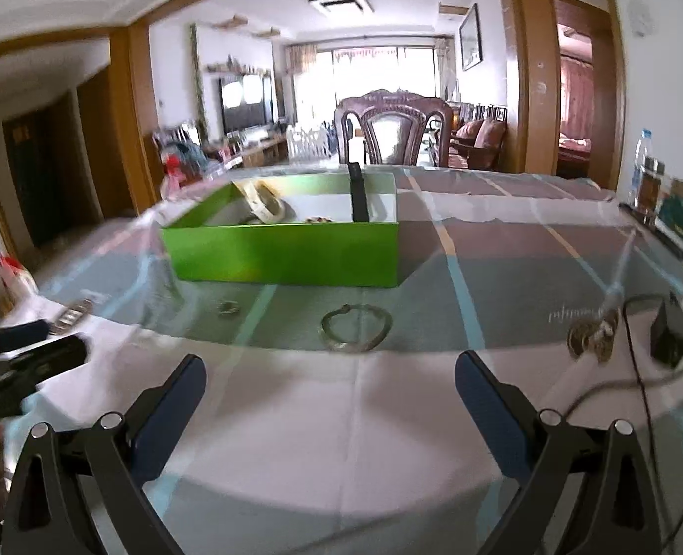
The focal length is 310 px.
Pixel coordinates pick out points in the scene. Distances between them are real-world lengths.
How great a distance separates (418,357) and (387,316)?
0.186ft

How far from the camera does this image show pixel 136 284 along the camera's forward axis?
1.157ft

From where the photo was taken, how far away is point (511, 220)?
452mm

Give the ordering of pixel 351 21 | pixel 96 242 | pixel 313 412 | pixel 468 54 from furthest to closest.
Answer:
pixel 351 21, pixel 468 54, pixel 96 242, pixel 313 412

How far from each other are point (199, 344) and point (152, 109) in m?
3.56

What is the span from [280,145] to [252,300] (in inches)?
202.25

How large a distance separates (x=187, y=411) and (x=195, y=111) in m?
4.33

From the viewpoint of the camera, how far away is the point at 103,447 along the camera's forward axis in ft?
0.16

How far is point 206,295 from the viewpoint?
0.32m

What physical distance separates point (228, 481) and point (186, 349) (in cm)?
13.9

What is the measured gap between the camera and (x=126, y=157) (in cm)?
256.2

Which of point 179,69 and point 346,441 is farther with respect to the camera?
point 179,69

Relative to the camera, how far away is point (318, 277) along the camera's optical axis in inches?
12.62

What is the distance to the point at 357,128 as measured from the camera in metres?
1.05

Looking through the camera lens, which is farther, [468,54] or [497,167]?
[468,54]

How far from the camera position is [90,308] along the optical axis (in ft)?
1.01

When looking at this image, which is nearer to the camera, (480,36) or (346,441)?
(346,441)

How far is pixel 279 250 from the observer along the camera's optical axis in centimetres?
30.7

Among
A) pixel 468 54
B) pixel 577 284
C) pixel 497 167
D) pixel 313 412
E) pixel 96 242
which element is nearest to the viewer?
pixel 313 412

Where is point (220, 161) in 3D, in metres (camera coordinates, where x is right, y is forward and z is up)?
(-1.423, 3.218, 1.361)

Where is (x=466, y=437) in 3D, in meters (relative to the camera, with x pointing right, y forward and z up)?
(0.083, 0.170, -0.106)

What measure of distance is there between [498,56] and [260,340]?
10.994 feet

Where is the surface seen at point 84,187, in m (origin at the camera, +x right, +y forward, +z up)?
(-3.572, 2.962, 1.230)
